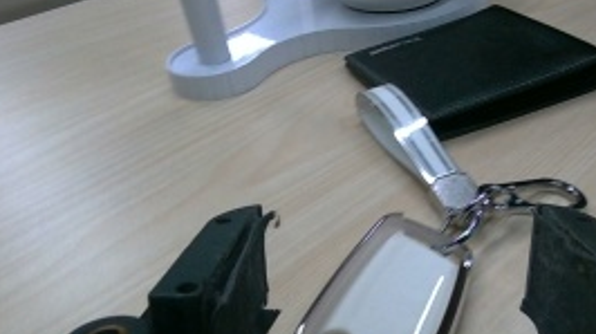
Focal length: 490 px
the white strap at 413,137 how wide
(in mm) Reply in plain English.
Looks like 19 millimeters.
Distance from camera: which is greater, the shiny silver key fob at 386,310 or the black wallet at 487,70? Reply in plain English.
The farther one is the black wallet.
